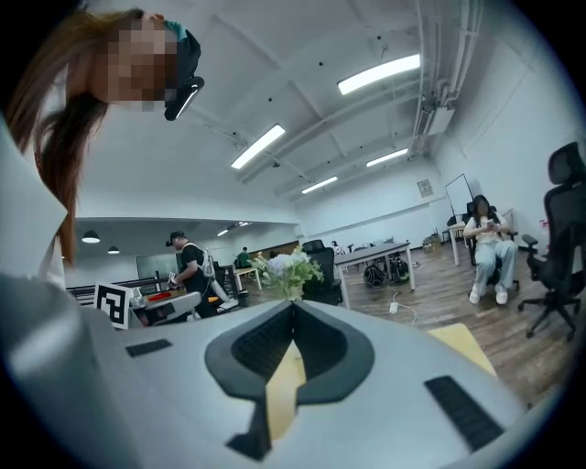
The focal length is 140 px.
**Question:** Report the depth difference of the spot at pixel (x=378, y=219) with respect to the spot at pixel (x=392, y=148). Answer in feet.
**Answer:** About 4.0 feet further away.

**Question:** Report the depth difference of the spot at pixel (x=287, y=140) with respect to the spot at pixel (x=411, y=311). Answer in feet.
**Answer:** About 5.3 feet further away.

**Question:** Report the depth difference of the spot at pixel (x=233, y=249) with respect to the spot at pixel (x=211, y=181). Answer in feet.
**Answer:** About 9.4 feet further away.

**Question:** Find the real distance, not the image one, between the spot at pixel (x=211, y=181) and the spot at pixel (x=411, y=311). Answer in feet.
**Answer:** About 15.1 feet.

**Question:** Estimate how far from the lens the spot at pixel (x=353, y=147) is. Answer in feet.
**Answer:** Approximately 10.8 feet.

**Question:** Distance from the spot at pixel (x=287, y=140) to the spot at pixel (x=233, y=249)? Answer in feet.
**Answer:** Best guess: 16.5 feet.

